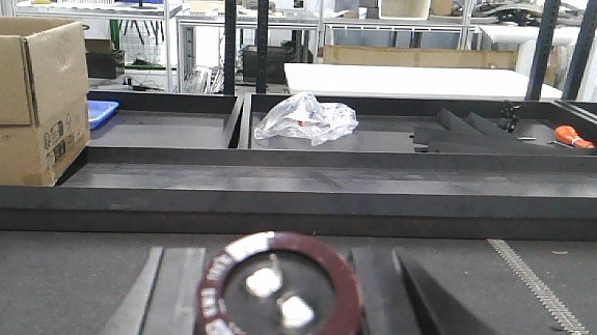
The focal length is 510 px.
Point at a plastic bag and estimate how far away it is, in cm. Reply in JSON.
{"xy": [301, 116], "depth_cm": 151.1}
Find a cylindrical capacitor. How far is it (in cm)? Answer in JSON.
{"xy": [280, 307], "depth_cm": 8.2}
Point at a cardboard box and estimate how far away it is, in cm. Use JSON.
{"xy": [15, 72], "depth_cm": 73.5}
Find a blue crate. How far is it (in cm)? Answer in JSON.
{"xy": [101, 110], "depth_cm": 162.9}
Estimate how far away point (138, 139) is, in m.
1.449
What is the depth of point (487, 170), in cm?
105.7
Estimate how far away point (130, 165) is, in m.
1.039
